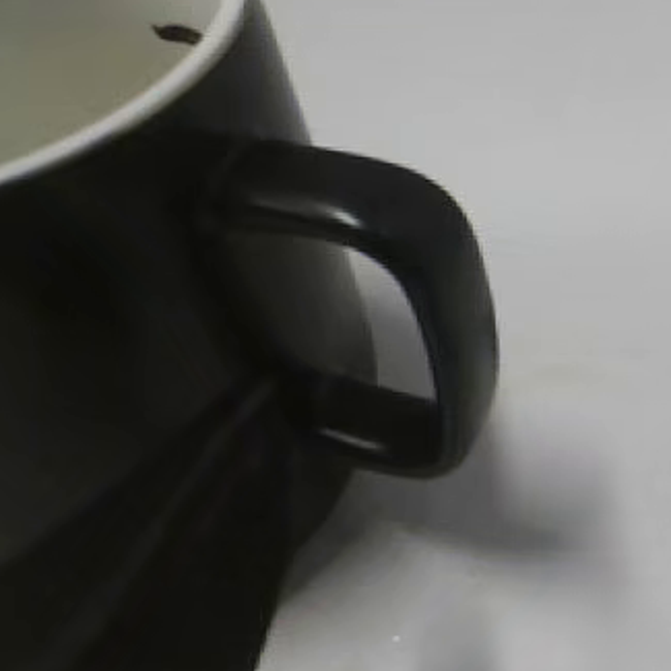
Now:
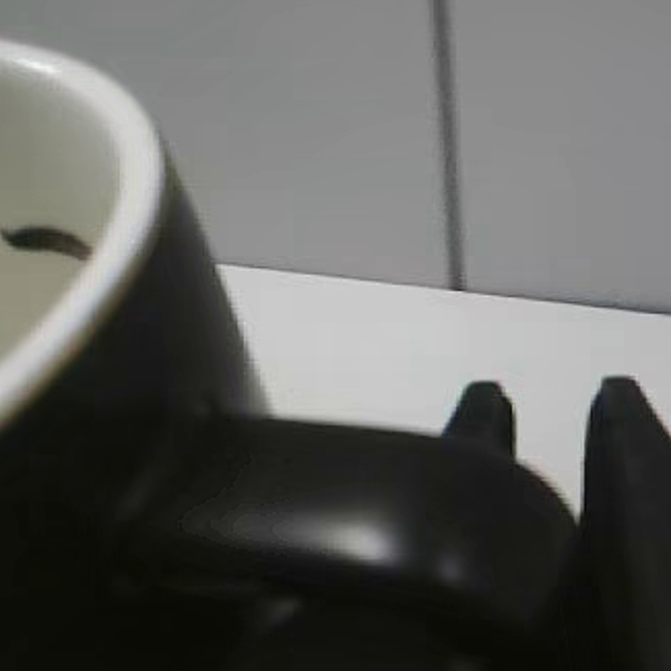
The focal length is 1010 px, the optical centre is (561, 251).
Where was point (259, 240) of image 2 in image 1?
out of view
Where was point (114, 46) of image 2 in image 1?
out of view
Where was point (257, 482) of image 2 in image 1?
on the gripper
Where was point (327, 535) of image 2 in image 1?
moved
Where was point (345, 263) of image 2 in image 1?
out of view
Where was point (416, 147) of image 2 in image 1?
out of view
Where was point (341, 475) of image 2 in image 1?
on the gripper
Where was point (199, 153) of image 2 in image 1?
out of view
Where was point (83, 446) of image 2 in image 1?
on the gripper
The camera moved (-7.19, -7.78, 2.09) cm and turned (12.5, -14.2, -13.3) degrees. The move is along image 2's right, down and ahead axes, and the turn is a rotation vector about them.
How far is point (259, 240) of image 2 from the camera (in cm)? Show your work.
Same point in image 1: out of view, so can't triangulate
Estimated depth ≈ 38.2 cm
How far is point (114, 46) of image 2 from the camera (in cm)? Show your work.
Same point in image 1: out of view, so can't triangulate
Estimated depth ≈ 34.6 cm
